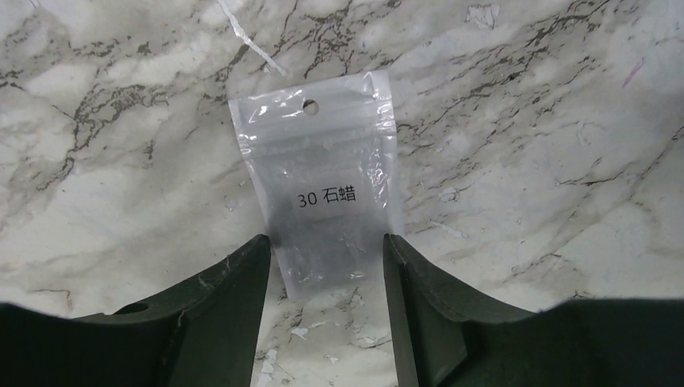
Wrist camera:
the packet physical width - 0.058 m
